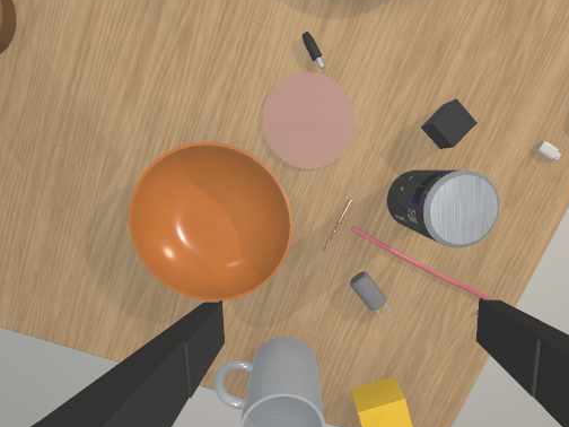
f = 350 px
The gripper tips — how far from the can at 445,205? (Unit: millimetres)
About 204 mm from the can at 445,205.
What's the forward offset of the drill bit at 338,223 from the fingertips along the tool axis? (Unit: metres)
Something like 0.292 m.
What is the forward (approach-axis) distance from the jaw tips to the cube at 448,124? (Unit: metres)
0.267 m or so.
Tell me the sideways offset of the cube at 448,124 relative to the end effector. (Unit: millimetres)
From here, 122 mm to the right.
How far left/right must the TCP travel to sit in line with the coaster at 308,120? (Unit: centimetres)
Should be 2.3 cm to the left.
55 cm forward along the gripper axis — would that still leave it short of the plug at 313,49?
no
